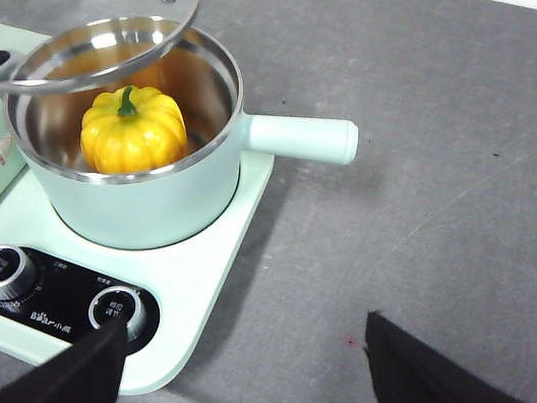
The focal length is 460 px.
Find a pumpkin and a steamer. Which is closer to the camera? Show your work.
Pumpkin: pixel (133, 129), depth ~ 33.6 cm
Steamer: pixel (146, 206), depth ~ 29.3 cm
Depths: 29.3 < 33.6
Answer: steamer
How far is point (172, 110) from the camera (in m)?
0.351
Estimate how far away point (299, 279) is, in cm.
38.9
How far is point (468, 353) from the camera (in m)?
0.357
